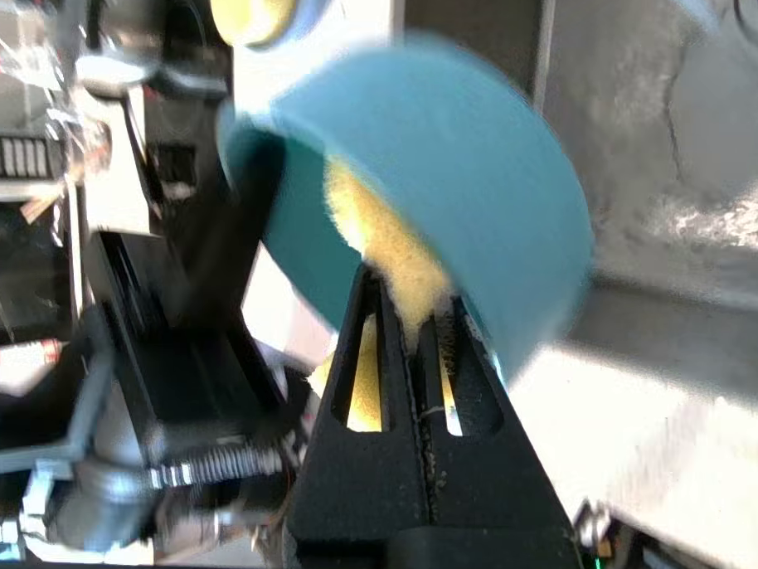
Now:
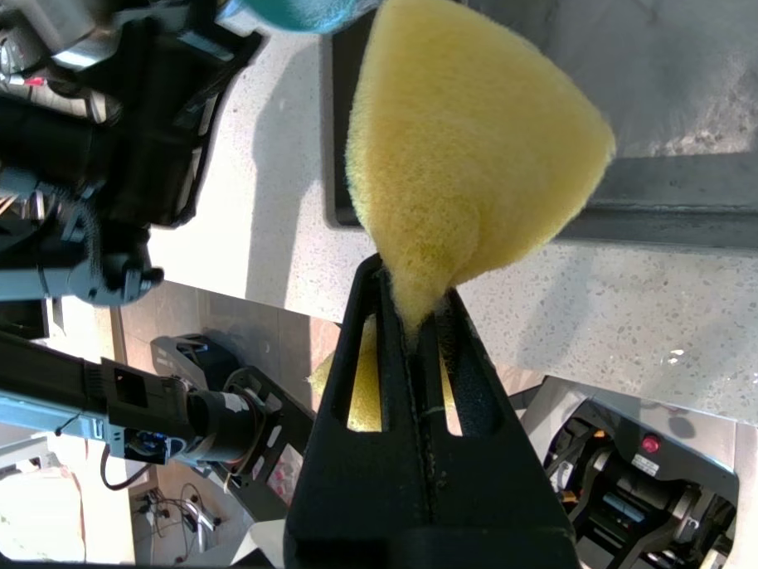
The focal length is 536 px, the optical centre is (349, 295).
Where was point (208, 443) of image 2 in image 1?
[239, 505]
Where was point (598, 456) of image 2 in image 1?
hidden
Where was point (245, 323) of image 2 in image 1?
hidden
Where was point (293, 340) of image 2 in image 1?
hidden
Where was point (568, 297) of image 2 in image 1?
[670, 447]
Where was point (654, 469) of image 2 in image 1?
hidden
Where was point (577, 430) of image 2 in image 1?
hidden
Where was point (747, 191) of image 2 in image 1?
out of view
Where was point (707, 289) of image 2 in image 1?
out of view
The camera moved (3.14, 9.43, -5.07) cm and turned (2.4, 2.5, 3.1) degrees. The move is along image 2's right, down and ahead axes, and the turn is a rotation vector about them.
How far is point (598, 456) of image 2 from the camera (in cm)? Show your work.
Same point in image 1: hidden, so can't triangulate
Estimated depth ~ 104.1 cm
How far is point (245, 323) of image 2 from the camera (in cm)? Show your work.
Same point in image 1: hidden, so can't triangulate
Estimated depth ~ 236.7 cm
